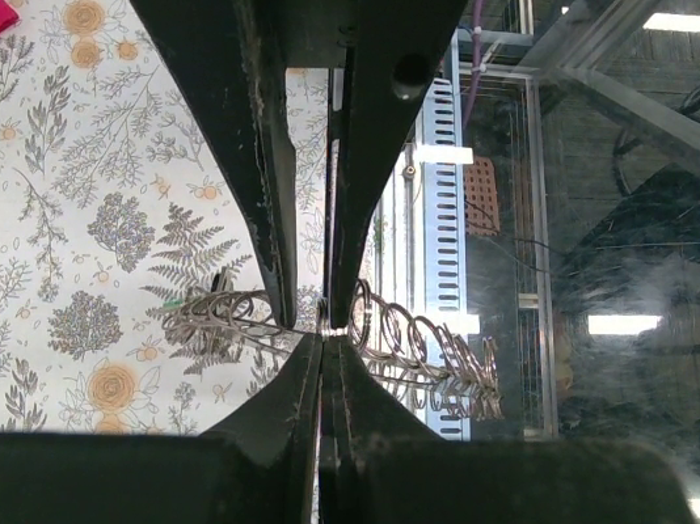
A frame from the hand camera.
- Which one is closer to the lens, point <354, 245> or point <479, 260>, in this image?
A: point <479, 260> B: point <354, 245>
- B
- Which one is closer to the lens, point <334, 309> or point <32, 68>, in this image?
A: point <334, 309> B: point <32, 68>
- A
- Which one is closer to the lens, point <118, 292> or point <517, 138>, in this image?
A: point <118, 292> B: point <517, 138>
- A
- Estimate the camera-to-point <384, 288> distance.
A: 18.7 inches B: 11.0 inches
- A
